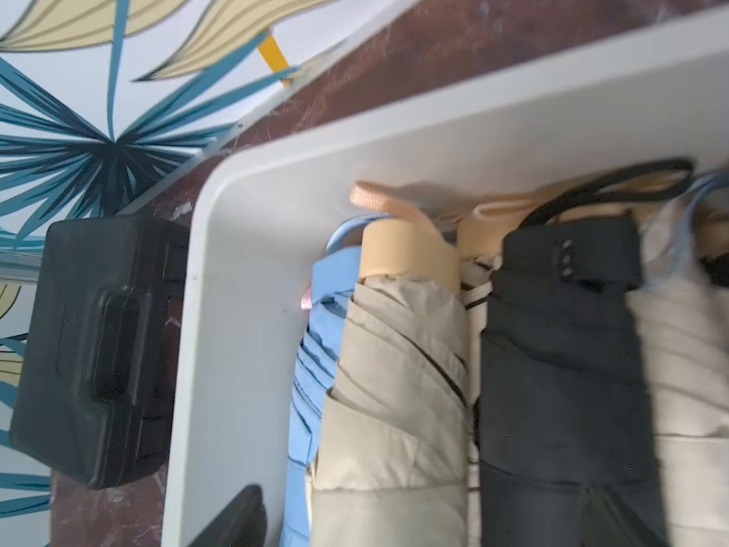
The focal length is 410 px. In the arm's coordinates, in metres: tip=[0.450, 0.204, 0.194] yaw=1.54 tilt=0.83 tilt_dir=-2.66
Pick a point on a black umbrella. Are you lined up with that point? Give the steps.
Black umbrella: at (557, 386)
Where the gripper would land if lowered straight down: (503, 462)
Offset right in the image ≈ 0.020 m
Offset up in the image ≈ 0.025 m
Image right, in the arm's axes = (cos(yaw), sin(yaw)) = (cos(1.54), sin(1.54)) = (0.031, 1.000)
Image up, in the arm's axes = (-sin(yaw), cos(yaw)) = (-1.000, 0.031)
Move = offset right · image right + offset up · image up = 0.020 · (0.031, 1.000) + 0.025 · (-1.000, 0.031) = (-0.024, 0.021) m
Goal = tip + move = (0.450, 0.204) + (-0.024, 0.021) = (0.426, 0.225) m
Distance to move = √((-0.024)² + 0.021²) = 0.032 m
Lined up (within 0.02 m)? 0.032 ≥ 0.02, so no
